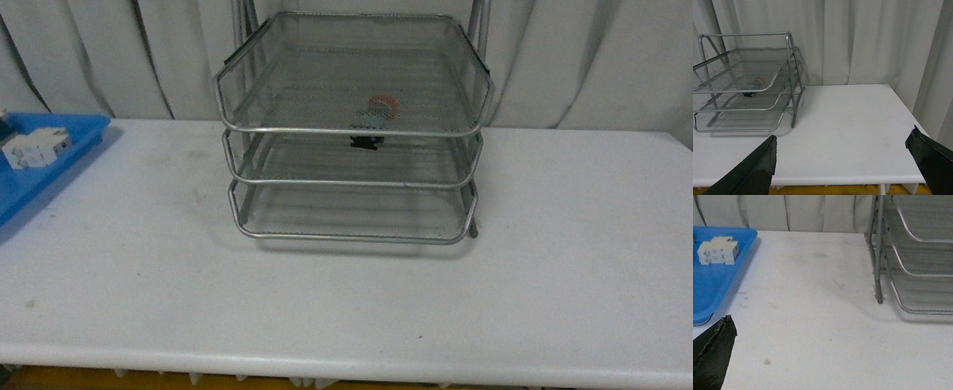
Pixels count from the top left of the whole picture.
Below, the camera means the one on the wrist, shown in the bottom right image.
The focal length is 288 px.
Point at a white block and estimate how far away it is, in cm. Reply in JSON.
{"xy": [718, 250], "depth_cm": 60.3}
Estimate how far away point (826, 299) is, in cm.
52.3
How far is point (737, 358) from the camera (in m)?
0.41
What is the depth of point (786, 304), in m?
0.51
